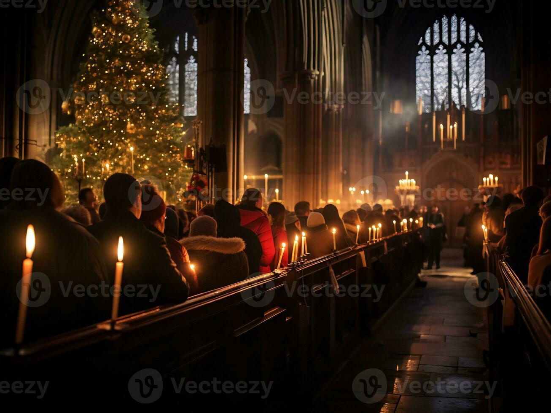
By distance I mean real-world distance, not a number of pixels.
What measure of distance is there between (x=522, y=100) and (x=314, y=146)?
18.2 feet

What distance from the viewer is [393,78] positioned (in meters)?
27.1

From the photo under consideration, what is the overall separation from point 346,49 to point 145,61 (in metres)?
10.7

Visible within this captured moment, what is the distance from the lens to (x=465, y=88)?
26.2 meters

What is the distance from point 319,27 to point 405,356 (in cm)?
1282

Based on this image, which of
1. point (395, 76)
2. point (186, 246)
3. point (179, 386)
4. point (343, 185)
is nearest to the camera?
point (179, 386)

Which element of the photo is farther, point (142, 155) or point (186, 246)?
point (142, 155)

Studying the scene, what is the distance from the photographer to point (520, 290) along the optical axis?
2.66m

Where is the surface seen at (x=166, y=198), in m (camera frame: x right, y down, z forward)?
(-2.81, -0.21, 14.61)

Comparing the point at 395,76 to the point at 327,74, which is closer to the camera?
the point at 327,74

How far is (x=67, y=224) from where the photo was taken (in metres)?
2.02

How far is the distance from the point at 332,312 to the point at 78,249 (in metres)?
3.24

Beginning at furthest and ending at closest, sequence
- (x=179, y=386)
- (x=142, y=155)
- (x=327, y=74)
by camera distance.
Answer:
(x=327, y=74) → (x=142, y=155) → (x=179, y=386)

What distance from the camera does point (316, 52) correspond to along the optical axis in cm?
1593

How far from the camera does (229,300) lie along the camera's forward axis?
274 centimetres

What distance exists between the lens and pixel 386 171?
26.0 metres

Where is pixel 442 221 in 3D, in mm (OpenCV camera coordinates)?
(4582, 411, 15373)

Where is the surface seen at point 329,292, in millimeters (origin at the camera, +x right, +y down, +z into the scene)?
(461, 733, 4804)

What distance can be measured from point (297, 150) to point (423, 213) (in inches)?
202

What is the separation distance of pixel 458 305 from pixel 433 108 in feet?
62.9

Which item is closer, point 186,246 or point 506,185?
point 186,246

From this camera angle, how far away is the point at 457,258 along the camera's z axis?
19068 mm

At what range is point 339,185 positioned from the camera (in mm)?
19398
